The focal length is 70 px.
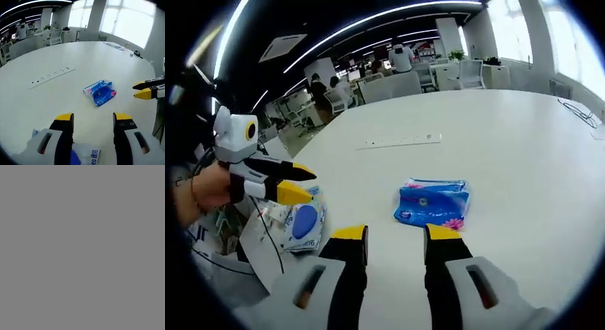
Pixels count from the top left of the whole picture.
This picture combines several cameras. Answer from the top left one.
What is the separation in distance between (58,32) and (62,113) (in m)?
2.468

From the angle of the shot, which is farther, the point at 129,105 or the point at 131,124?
the point at 129,105

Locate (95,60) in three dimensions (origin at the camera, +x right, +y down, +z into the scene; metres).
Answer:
(0.105, -0.182, 0.565)

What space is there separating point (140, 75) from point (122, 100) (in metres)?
0.417

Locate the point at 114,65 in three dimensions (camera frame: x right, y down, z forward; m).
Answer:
(0.263, -0.147, 0.552)

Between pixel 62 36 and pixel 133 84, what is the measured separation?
3.185 m

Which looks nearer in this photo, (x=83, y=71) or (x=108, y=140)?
(x=108, y=140)

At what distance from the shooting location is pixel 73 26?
3047 mm

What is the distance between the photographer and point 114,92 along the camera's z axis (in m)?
0.315

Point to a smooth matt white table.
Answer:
(22, 103)

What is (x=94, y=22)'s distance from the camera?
205.5cm

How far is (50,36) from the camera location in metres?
1.712

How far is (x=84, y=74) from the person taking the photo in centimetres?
41.5

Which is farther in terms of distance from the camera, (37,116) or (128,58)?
(128,58)

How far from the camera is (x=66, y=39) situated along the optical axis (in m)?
2.801

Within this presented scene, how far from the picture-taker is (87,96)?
306 millimetres

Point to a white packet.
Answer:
[88,154]

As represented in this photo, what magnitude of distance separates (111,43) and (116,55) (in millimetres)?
806

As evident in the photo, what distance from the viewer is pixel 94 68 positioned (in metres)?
0.469
